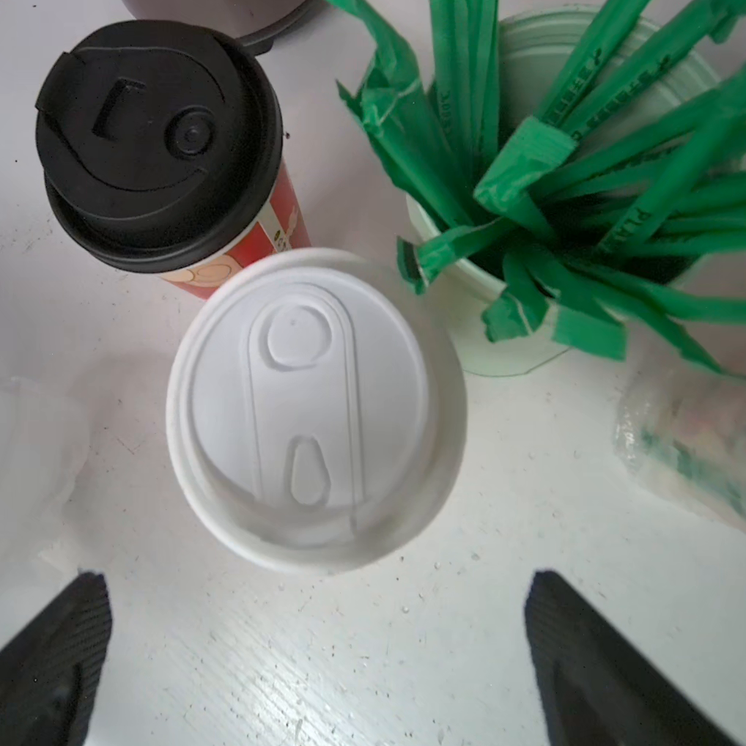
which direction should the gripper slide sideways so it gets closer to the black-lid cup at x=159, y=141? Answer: left
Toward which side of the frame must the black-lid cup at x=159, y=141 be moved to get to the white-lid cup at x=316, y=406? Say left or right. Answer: right
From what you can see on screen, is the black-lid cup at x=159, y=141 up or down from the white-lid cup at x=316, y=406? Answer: up
